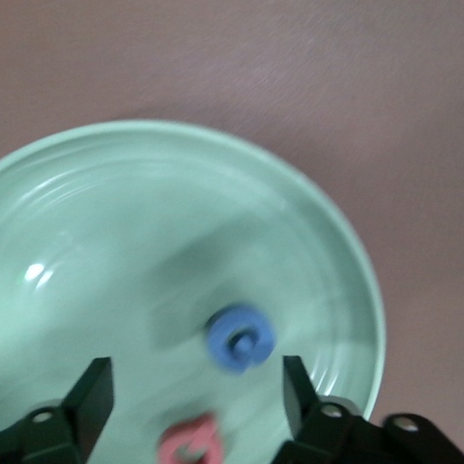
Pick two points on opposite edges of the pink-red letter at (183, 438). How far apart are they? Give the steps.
True size ≈ 3.0 cm
Edge pixels: (160, 438), (220, 438)
Apparent size = 220 − 160 = 60 px
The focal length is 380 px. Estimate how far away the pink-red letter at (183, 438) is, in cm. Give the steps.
Distance from the camera = focal length × true size / apparent size = 380 × 3.0 / 60 = 19.0 cm
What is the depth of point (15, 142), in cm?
15.8
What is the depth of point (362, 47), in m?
0.15
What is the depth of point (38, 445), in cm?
9.5
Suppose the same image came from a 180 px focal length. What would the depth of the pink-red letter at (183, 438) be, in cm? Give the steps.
Distance from the camera = focal length × true size / apparent size = 180 × 3.0 / 60 = 9.0 cm
